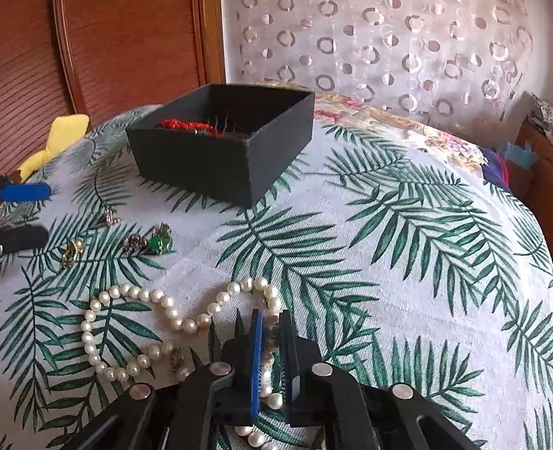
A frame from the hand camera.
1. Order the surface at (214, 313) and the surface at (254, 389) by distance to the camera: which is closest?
The closer one is the surface at (254, 389).
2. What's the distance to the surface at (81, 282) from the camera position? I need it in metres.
The camera is 0.142 metres from the surface at (81, 282).
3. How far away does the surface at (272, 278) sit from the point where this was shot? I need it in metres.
Looks like 0.146 metres.
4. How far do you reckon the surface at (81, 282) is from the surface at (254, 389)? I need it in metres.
Estimated: 0.151 metres.
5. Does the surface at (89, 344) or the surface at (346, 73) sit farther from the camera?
My answer is the surface at (346, 73).
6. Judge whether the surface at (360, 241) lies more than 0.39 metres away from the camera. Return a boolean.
False
